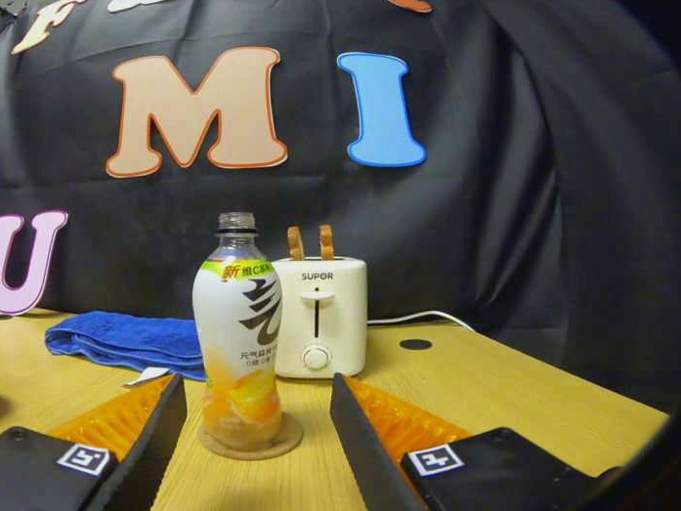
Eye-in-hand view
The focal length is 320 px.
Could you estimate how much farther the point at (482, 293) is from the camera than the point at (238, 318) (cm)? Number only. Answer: 51.8
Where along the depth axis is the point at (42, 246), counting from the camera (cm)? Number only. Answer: 51.0
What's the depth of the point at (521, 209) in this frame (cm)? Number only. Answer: 77.2
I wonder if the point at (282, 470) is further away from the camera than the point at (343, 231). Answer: Nope
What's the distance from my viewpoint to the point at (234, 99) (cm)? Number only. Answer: 57.4
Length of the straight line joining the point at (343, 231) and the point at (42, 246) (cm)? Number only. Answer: 74.2
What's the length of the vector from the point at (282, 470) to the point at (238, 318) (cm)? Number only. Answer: 15.2
